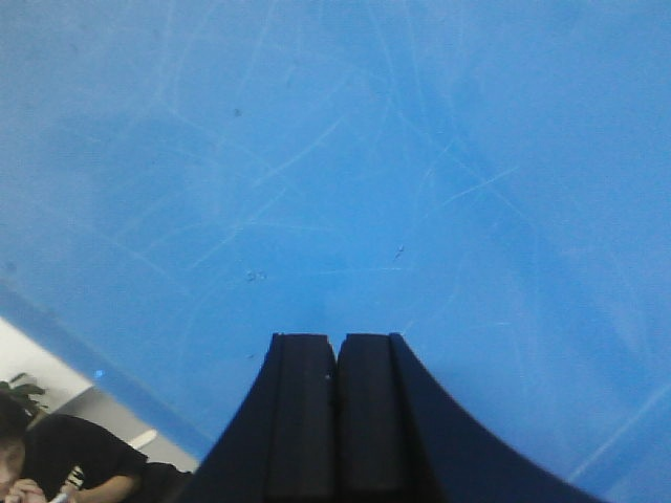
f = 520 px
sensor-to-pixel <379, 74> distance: 17.2 centimeters
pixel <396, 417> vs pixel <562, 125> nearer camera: pixel <396, 417>
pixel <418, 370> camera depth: 9.8 centimeters
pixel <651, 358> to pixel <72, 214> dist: 22.8 centimeters
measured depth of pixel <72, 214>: 17.5 centimeters
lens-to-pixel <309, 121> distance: 17.5 centimeters
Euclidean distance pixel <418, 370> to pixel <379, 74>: 10.8 centimeters
